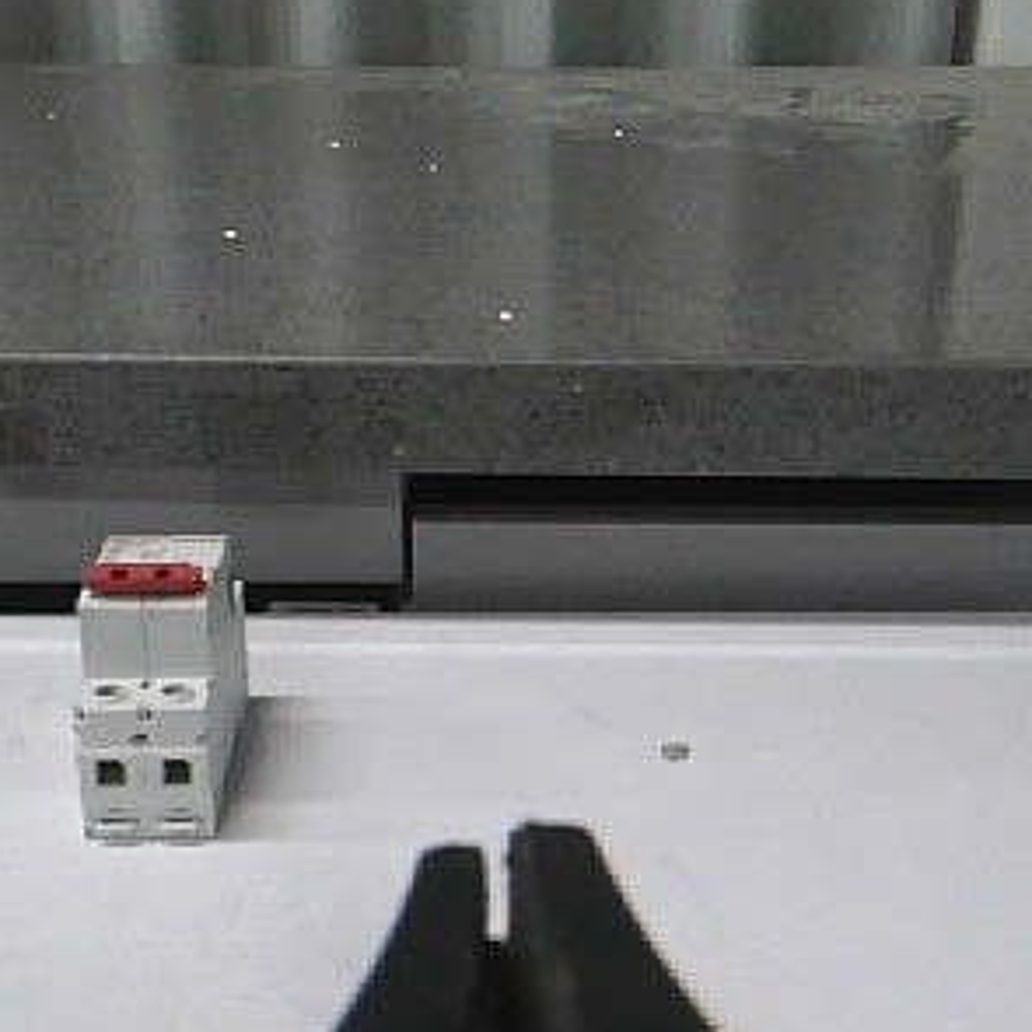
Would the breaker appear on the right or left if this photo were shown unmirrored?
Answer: left
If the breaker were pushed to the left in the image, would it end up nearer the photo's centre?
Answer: no
